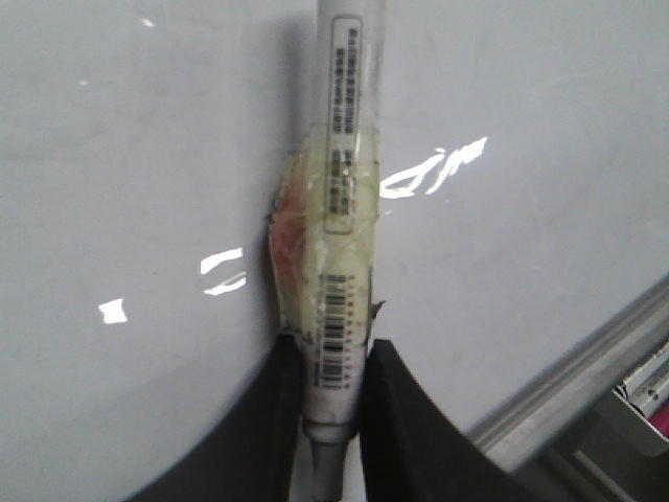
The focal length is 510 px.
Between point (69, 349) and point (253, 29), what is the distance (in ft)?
0.259

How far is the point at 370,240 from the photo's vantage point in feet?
0.346

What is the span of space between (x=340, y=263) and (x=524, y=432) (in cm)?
10.8

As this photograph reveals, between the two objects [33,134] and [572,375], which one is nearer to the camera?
[33,134]

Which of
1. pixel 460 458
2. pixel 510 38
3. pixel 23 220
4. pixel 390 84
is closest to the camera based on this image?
pixel 460 458

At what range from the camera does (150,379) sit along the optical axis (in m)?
0.113

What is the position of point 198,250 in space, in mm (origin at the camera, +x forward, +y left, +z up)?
(115, 31, -5)

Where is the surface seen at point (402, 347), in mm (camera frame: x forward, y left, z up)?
(150, -20, -34)

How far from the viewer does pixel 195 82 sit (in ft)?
0.369

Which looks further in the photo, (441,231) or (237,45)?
(441,231)

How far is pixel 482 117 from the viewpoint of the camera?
165mm

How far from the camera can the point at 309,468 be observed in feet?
0.395

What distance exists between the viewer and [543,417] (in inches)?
6.84

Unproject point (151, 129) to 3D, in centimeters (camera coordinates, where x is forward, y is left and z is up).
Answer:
(10.9, 3.9, 2.1)

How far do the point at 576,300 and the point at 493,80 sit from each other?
0.084 metres

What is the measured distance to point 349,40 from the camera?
3.82 inches

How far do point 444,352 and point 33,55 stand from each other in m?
0.129

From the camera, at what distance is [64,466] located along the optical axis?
0.348 ft

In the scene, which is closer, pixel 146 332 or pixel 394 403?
pixel 394 403

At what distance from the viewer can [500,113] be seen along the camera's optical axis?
0.552 ft

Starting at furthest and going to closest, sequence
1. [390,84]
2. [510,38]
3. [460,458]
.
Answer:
[510,38], [390,84], [460,458]

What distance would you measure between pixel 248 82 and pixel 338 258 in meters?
0.047

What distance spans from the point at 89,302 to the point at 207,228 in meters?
0.028
